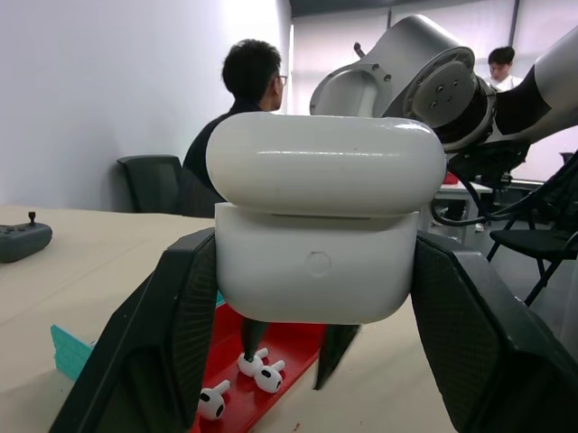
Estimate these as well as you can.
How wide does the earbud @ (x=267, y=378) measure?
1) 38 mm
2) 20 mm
2)
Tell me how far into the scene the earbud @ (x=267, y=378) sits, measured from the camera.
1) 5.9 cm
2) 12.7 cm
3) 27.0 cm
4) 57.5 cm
3)
